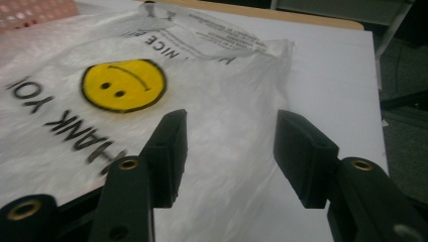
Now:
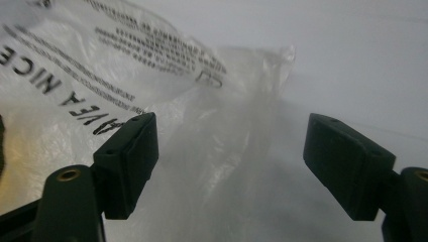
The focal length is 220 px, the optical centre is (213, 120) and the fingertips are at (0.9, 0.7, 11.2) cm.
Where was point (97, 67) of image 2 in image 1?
[199, 47]
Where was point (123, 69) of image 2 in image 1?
[212, 49]
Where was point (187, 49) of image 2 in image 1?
[250, 39]
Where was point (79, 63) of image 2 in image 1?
[190, 45]
